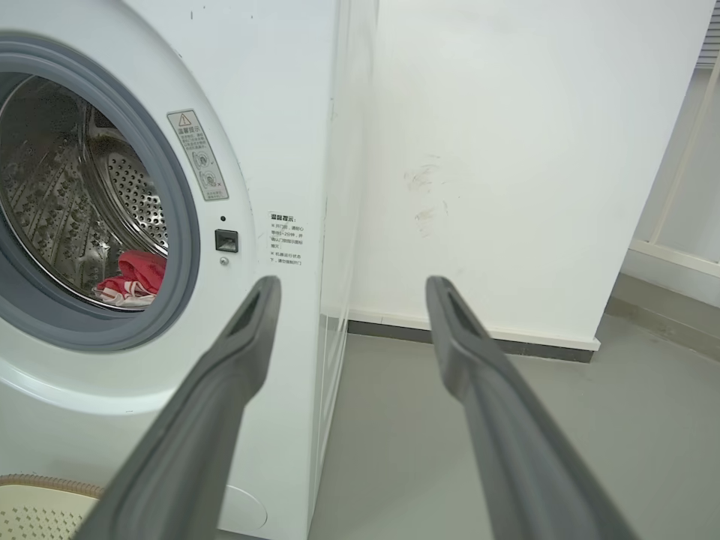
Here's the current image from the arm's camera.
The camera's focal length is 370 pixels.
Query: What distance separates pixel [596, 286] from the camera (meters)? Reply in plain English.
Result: The depth of pixel [596, 286] is 0.993 metres.
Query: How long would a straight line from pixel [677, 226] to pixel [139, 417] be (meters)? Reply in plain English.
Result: The actual distance between pixel [677, 226] and pixel [139, 417] is close to 1.728 metres.
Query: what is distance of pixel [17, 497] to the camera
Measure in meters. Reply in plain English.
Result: Along the camera's viewing axis, pixel [17, 497] is 0.443 metres out.
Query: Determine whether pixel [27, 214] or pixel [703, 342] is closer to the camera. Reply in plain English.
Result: The nearer to the camera, of pixel [27, 214] and pixel [703, 342], is pixel [27, 214].
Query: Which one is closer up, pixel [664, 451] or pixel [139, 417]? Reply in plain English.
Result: Comparing pixel [664, 451] and pixel [139, 417], the smaller distance from the camera belongs to pixel [139, 417].
